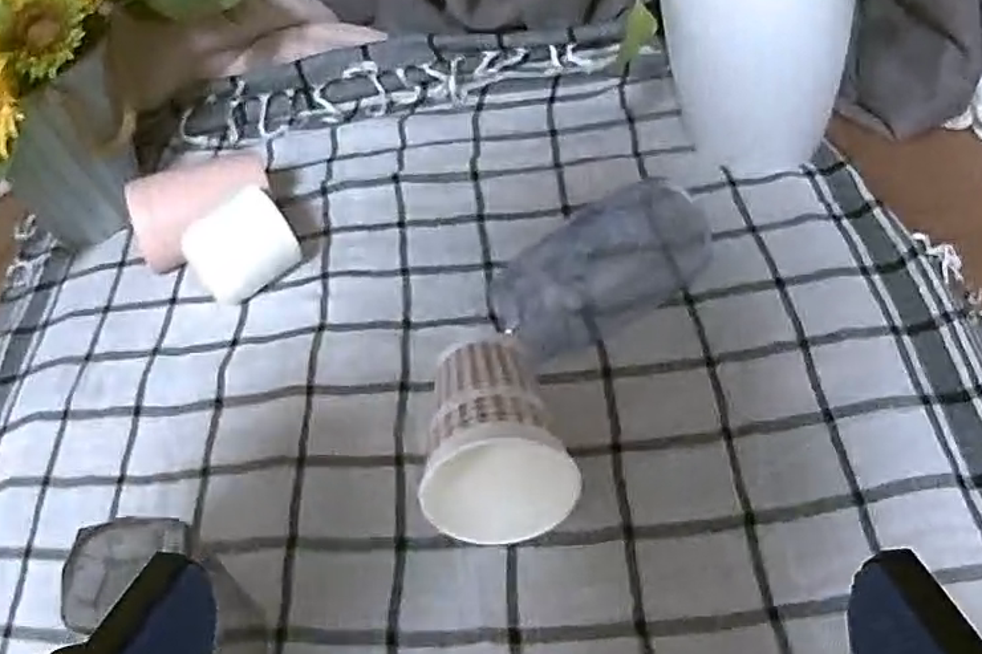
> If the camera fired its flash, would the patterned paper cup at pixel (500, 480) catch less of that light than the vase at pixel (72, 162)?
no
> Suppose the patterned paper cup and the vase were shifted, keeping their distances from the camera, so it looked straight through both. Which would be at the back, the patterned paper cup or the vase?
the vase
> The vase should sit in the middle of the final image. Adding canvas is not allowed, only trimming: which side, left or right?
right
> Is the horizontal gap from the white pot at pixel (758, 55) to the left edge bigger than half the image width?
yes
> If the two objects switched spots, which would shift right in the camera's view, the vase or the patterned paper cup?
the vase
